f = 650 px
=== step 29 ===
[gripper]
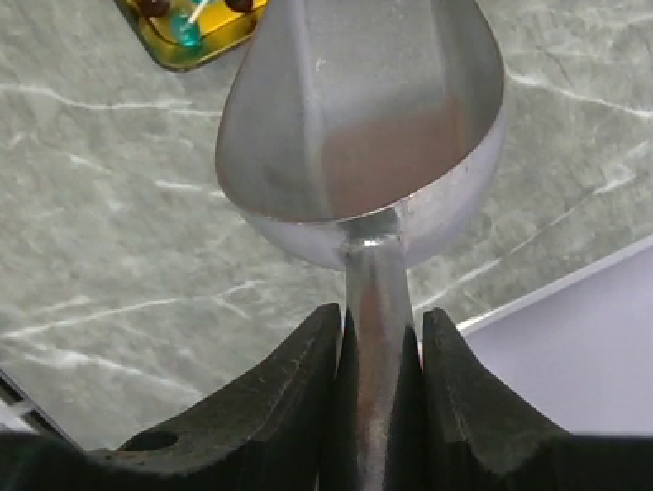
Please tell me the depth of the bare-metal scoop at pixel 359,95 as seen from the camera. 167 millimeters
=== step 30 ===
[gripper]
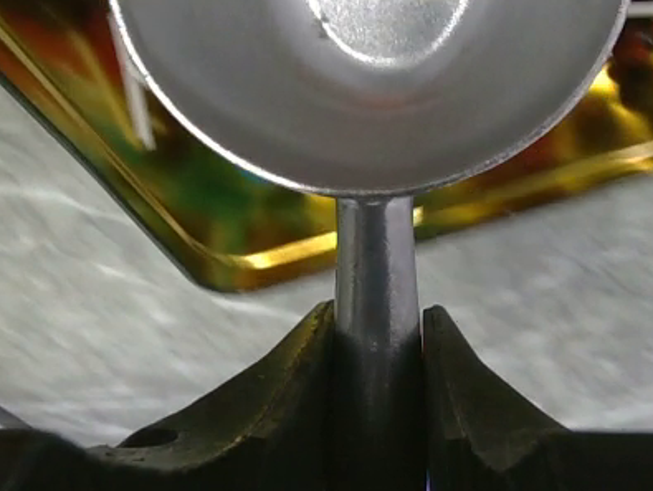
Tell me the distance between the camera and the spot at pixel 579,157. 152 millimeters
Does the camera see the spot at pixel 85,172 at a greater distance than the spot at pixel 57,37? yep
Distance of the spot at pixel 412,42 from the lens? 116 millimeters
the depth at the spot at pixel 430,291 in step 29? 444 millimeters
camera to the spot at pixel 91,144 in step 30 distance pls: 142 millimeters
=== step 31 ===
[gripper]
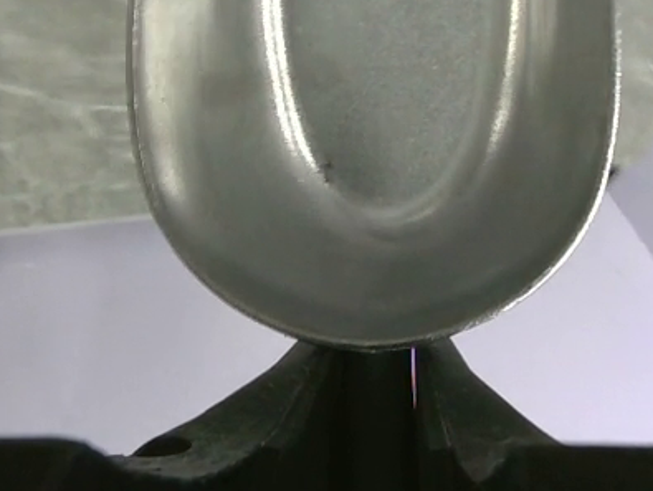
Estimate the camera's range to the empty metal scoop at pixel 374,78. 124 millimeters
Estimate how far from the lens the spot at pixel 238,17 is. 122 millimeters
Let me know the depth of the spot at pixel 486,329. 568 millimeters
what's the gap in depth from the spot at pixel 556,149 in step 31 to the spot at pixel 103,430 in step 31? 325 millimeters
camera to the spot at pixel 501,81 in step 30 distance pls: 109 millimeters
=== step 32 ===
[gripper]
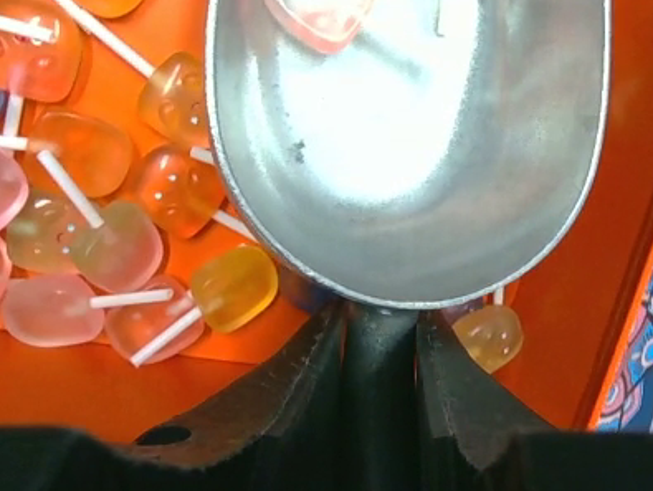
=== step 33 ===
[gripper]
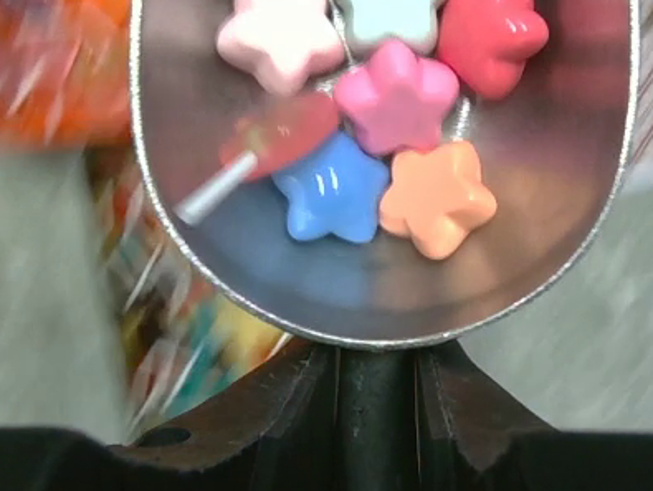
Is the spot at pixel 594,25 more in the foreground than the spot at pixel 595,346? yep
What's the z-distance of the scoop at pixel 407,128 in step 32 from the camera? 133 millimeters
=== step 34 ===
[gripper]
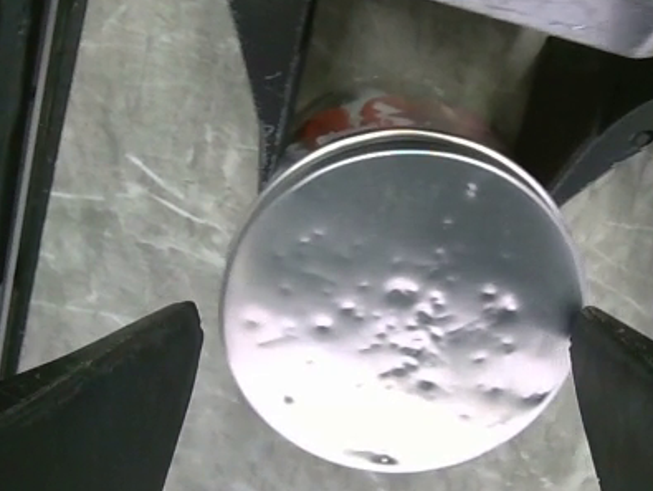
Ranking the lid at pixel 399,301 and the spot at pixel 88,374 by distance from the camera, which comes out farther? the lid at pixel 399,301
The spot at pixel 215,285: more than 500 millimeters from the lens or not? nope
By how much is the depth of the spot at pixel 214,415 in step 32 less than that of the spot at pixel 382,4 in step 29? 91 millimeters
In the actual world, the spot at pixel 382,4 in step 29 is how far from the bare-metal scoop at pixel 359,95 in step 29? 28 millimeters
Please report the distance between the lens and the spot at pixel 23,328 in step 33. 363 millimeters
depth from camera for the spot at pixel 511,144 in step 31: 119 millimeters
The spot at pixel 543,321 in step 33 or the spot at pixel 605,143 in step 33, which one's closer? the spot at pixel 605,143 in step 33
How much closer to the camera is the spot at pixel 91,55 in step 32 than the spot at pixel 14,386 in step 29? 263 millimeters
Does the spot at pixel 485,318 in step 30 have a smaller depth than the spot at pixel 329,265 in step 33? nope
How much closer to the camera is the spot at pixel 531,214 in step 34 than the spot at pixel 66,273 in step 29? 253 millimeters
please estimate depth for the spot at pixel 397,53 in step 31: 123 millimeters
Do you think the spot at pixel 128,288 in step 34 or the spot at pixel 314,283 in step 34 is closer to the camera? the spot at pixel 314,283 in step 34
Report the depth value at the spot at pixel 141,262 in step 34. 256 millimeters
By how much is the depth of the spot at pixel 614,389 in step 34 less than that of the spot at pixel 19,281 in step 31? 366 millimeters
